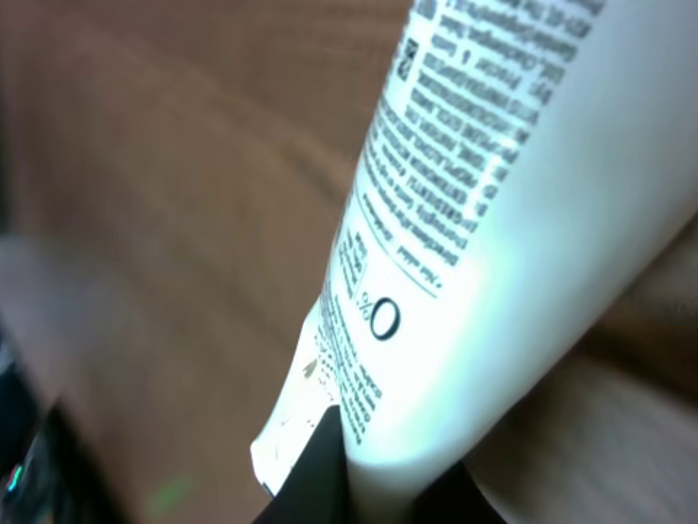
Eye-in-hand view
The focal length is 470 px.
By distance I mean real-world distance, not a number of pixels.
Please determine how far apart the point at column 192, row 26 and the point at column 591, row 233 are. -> ~17.0 cm
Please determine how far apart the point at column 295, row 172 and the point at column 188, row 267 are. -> ~9.2 cm
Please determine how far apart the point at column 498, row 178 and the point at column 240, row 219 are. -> ~13.5 cm
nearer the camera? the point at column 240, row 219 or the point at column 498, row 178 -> The point at column 498, row 178 is closer.
